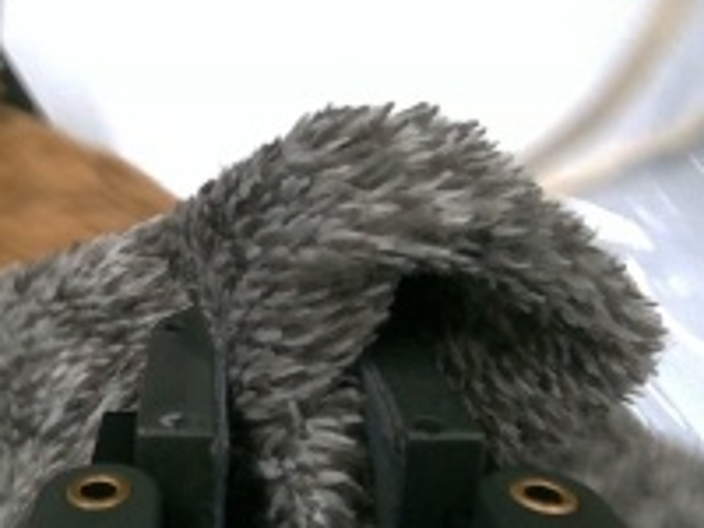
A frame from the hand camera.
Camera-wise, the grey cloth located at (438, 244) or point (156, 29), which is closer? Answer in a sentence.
The grey cloth located at (438, 244) is nearer.
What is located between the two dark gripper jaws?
A fold of grey fuzzy material
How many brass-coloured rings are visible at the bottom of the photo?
There are two brass-coloured rings.
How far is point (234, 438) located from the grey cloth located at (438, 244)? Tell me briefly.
About 3.1 centimetres.
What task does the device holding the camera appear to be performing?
Gripping a grey fuzzy material
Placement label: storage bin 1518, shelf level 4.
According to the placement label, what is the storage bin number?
The storage bin number is 1518.
